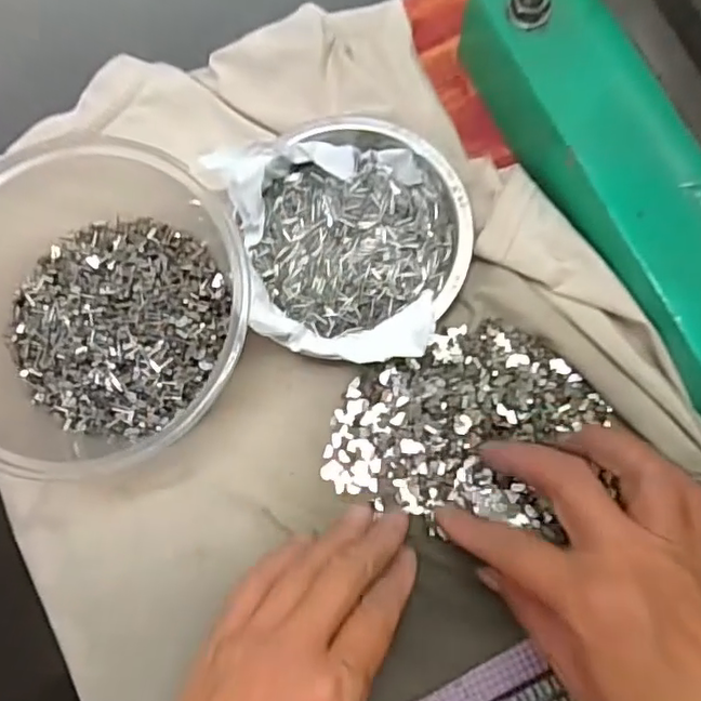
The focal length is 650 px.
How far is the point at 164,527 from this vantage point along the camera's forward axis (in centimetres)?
31.6

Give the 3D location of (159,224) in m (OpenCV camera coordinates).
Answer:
(-0.093, -0.061, 0.316)

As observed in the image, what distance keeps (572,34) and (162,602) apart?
33.1cm

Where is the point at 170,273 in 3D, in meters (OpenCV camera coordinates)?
(-0.086, -0.037, 0.309)

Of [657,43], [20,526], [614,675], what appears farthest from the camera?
[20,526]

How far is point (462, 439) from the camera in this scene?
30.8 cm

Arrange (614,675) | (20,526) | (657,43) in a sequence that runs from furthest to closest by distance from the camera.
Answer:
(20,526), (657,43), (614,675)

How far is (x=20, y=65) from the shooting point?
0.506 meters

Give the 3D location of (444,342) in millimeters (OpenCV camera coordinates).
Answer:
(47, -4, 323)

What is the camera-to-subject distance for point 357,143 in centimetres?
34.5

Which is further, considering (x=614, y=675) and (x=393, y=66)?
(x=393, y=66)

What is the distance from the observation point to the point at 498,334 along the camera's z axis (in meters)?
0.321

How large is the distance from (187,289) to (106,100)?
134 millimetres

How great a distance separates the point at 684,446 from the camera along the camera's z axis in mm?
291

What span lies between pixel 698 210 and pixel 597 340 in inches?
2.78

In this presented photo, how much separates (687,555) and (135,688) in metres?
0.248

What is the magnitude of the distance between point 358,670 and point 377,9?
33.3 centimetres

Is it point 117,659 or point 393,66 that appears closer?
point 117,659

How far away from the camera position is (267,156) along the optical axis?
0.327m

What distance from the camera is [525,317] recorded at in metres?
0.319

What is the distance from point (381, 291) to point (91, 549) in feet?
0.626

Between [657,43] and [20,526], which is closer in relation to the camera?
[657,43]

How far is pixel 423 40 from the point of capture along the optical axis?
0.377 m
